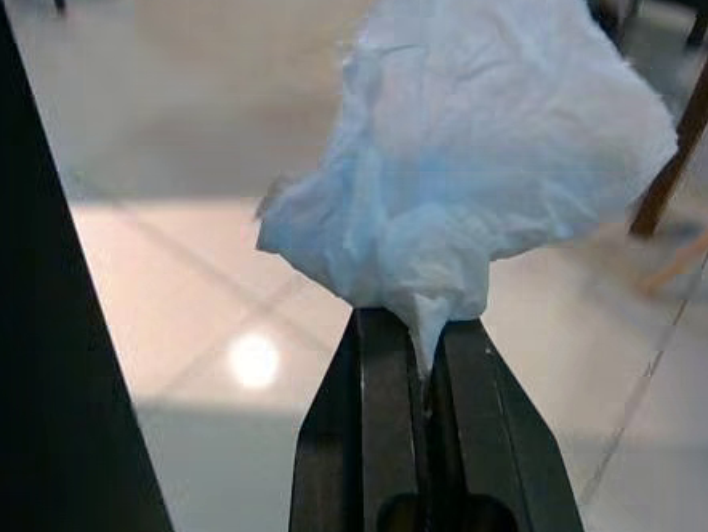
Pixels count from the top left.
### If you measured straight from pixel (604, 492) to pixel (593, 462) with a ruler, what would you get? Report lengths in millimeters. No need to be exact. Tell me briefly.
Roughly 43 mm.

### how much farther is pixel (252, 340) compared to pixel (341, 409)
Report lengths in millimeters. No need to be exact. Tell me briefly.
973 mm, approximately.

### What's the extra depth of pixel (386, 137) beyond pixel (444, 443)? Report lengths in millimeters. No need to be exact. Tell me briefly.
29 mm, approximately.

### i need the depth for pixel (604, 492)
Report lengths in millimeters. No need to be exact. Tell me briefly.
903 mm.

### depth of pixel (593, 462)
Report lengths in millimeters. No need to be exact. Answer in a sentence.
The depth is 932 mm.

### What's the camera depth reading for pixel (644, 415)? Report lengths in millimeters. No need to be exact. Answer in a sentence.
The camera is 988 mm from pixel (644, 415).

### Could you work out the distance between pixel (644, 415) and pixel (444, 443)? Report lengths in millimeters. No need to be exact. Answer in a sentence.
I'd say 1025 mm.

